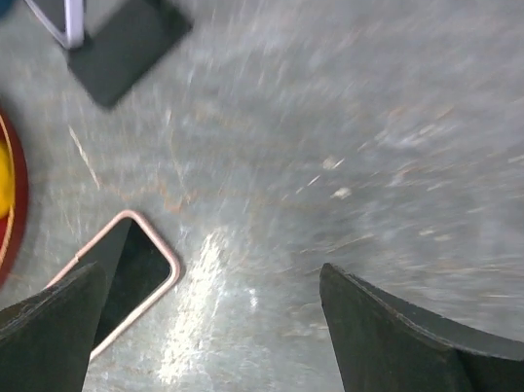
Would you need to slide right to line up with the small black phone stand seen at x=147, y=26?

No.

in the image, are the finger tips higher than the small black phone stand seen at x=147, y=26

No.

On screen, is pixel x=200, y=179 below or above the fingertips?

In the picture, pixel x=200, y=179 is above the fingertips.

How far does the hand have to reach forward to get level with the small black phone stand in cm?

Looks like 27.2 cm.

